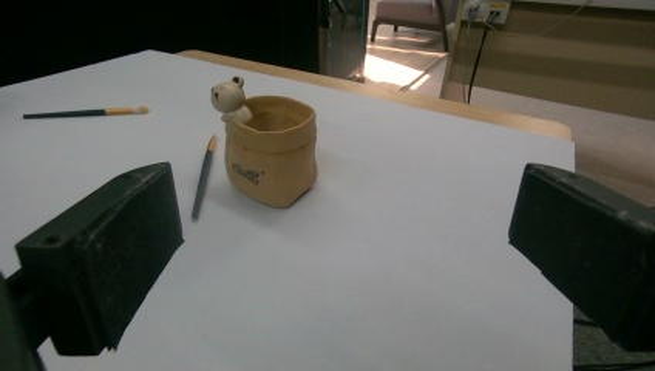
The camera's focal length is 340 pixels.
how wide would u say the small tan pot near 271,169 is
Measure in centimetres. 8 centimetres.
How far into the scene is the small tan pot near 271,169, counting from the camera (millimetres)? 276 millimetres.
